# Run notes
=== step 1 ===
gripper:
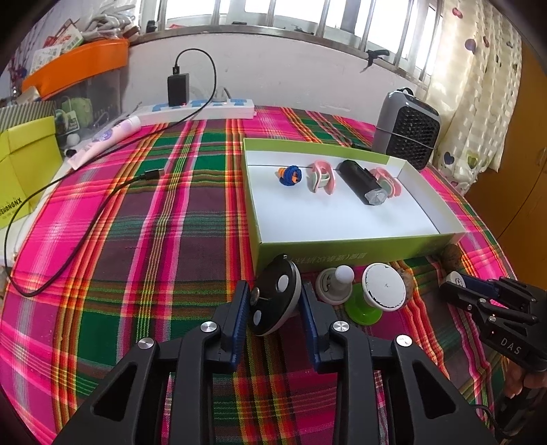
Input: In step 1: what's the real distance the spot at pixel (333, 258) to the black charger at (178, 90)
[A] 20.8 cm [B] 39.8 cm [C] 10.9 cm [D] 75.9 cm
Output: [B]
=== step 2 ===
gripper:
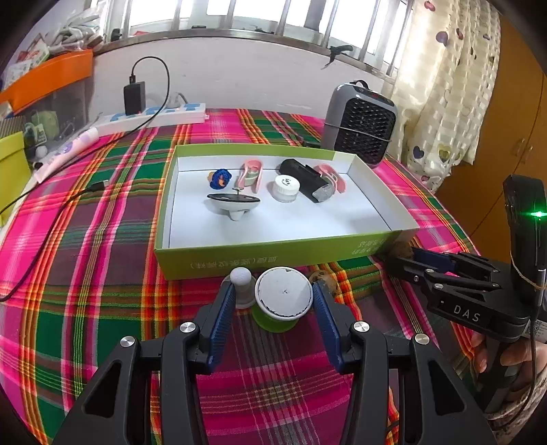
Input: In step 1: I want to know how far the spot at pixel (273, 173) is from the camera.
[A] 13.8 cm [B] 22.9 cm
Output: [B]
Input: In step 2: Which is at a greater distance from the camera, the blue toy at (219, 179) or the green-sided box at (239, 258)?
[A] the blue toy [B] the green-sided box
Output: [A]
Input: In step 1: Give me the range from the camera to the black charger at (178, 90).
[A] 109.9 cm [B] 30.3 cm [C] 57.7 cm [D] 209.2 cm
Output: [B]
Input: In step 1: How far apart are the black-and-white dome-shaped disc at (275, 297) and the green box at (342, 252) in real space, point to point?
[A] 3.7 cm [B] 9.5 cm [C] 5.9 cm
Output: [C]
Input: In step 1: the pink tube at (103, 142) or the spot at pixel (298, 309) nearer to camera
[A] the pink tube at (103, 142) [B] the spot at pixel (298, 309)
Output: [B]
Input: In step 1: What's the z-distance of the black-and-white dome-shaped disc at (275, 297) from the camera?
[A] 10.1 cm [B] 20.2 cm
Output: [A]
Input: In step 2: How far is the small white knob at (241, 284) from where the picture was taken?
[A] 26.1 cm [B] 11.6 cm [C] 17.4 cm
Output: [B]
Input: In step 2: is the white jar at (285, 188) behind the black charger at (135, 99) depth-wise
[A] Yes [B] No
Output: [B]
